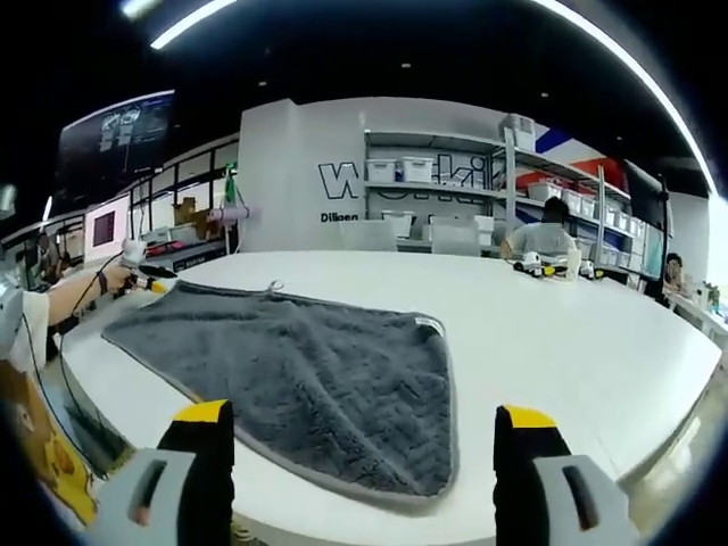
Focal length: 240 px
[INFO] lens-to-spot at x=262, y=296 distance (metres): 0.50
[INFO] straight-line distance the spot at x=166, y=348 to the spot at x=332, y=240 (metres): 2.72
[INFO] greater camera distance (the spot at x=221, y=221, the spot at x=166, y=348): spot at x=221, y=221
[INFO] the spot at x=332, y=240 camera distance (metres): 2.91
